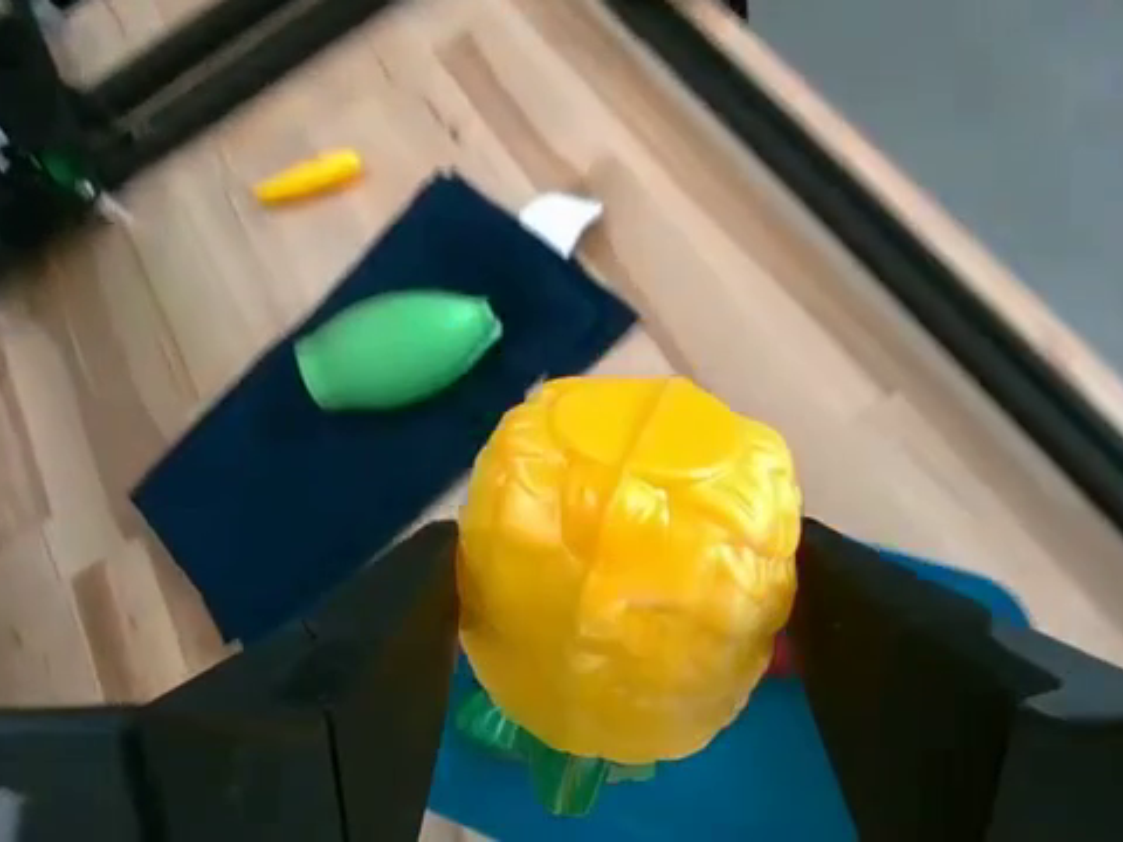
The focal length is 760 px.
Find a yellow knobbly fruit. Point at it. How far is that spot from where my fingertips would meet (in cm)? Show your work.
Where the fingertips would meet: pixel (631, 551), depth ≈ 10.9 cm
Yellow knobbly fruit: pixel (628, 518), depth ≈ 8.5 cm
Forward = object depth - fingertip depth = 8.5 - 10.9 = -2.4 cm
Right of the fingertips ≈ -0.3 cm
Down from the fingertips ≈ -0.8 cm
Total distance = sqrt(forward^2 + right^2 + down^2) = sqrt((-2.4)^2 + (-0.3)^2 + (-0.8)^2) = 2.5 cm
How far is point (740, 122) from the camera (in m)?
0.38
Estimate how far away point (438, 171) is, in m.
0.39
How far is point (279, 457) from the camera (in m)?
0.36
